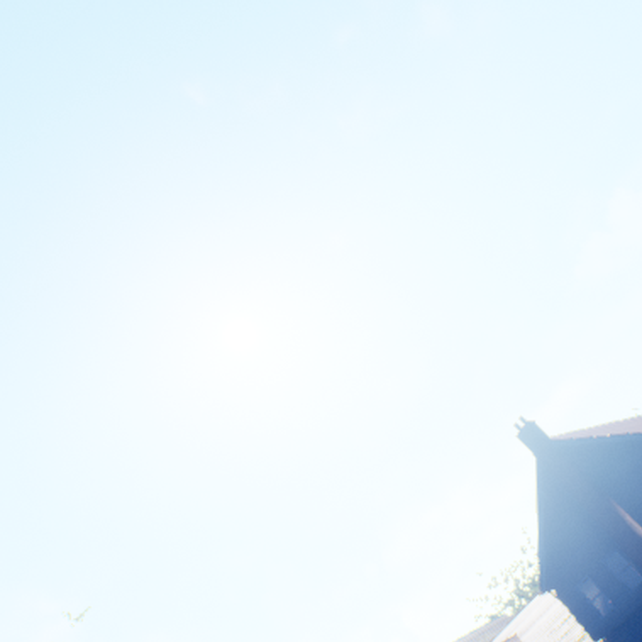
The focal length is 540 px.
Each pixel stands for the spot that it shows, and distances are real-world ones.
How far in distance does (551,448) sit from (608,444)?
2.46 meters

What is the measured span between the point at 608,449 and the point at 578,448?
138 centimetres

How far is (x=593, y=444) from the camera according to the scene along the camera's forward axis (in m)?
22.7

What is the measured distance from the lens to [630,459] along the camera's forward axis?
21.4 metres

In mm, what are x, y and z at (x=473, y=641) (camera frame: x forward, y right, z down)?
(45380, 13407, 27967)

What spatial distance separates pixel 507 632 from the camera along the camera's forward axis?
1238 inches

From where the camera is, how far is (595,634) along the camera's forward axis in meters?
22.5

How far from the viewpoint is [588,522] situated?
75.0 feet

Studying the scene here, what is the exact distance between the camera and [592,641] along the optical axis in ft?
76.3

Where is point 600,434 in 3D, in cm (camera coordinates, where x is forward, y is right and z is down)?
(2232, 1208, 494)

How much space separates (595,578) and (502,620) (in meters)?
31.4

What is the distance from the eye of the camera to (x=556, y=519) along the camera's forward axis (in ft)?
79.2

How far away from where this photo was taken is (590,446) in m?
22.9

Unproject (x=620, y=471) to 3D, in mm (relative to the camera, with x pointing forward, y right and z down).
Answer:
(21774, 12694, 6411)

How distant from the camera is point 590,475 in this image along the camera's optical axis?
22.8 m
